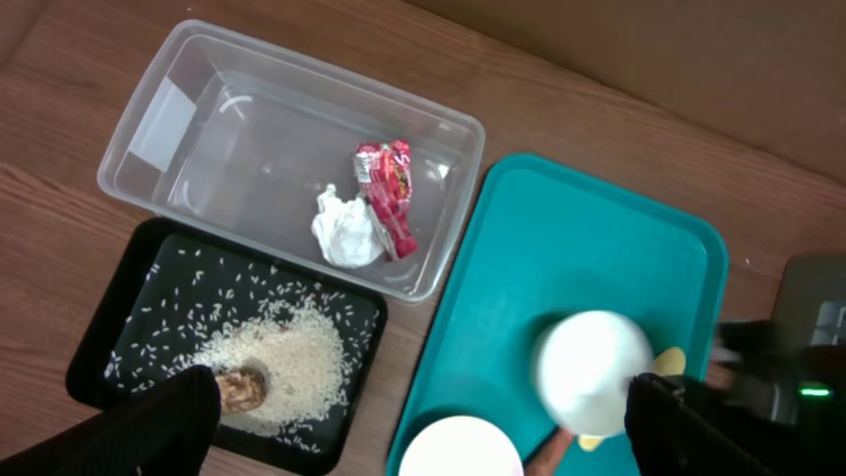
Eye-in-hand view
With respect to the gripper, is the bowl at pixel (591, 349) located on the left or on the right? Pretty sure it's right.
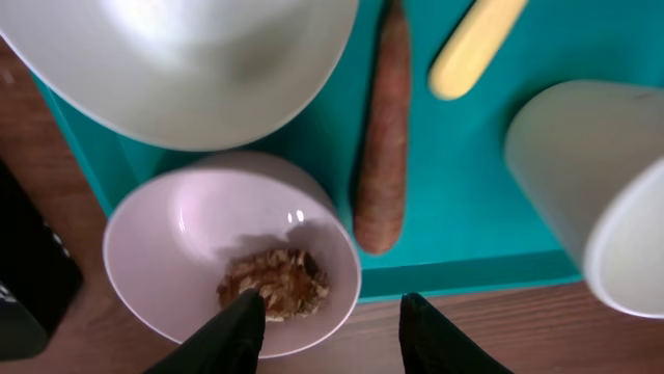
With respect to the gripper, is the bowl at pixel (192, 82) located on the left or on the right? Pretty sure it's left.
